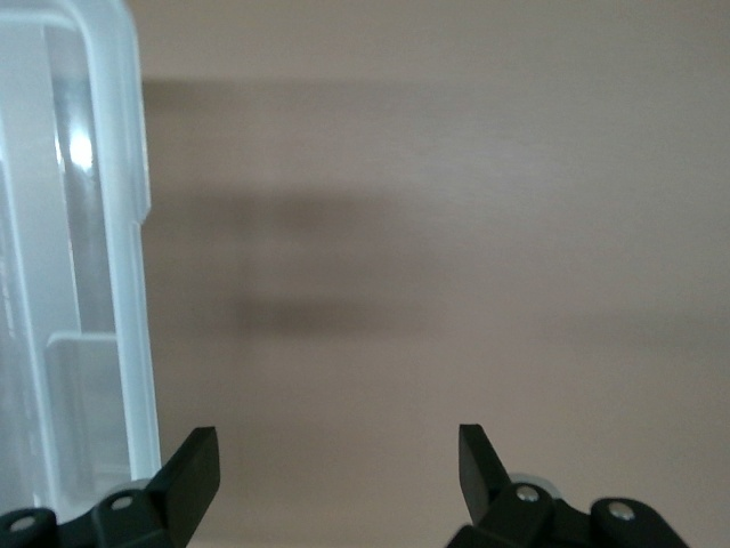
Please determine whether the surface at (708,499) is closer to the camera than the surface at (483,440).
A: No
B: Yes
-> A
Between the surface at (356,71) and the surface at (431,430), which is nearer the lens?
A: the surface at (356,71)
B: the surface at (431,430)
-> A
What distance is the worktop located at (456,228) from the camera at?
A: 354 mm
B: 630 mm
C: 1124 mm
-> A
